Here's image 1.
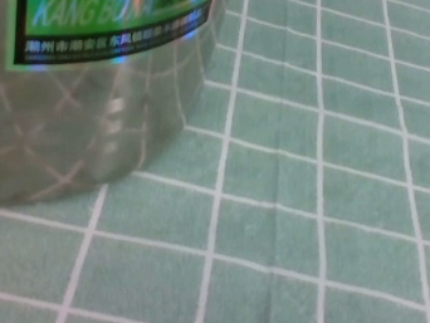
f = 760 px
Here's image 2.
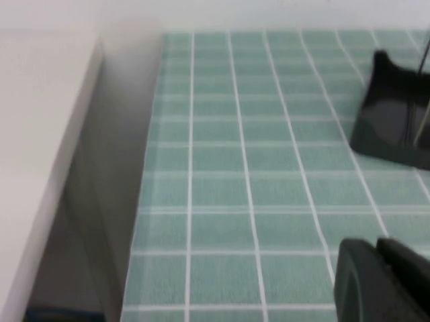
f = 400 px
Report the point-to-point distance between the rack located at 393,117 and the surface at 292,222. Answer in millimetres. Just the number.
191
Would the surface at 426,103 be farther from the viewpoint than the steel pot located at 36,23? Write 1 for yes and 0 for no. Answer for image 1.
1
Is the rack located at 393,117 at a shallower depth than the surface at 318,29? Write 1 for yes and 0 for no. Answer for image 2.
1
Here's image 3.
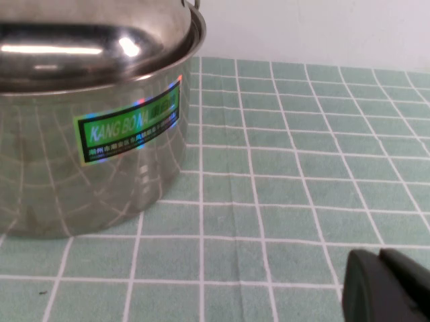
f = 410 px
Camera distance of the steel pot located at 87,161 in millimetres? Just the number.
261
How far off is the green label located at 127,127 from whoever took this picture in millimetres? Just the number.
264
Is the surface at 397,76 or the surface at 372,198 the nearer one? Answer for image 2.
surface at 372,198
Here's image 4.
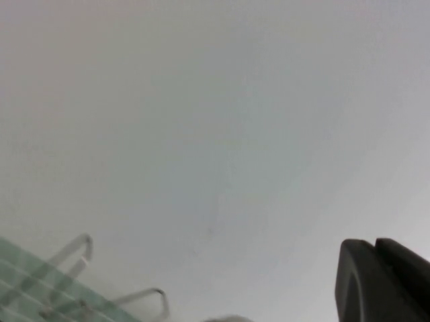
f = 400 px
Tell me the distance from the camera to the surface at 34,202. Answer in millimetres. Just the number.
510
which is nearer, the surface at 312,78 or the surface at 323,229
surface at 312,78
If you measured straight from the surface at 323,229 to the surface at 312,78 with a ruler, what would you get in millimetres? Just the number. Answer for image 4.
252
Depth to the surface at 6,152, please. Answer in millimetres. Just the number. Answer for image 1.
281
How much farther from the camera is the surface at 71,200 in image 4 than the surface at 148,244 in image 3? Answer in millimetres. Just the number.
221
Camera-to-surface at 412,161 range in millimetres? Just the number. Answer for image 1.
395
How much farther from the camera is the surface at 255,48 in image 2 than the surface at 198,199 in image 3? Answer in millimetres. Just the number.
152
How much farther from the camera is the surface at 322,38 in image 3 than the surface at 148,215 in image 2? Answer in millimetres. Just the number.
258
